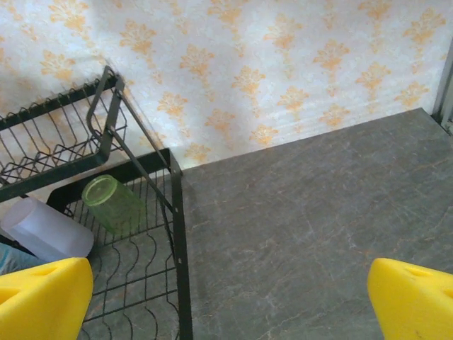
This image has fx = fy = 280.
[request] If the robot's rightward approach in the camera view was meant to end in line with the light green tumbler, which error did it make, stopped short or overshot?
[reply] Overshot.
[request] Within the frame, could more equal-width items be lined up side by side to the left of the light green tumbler than to its right?
[reply] No.
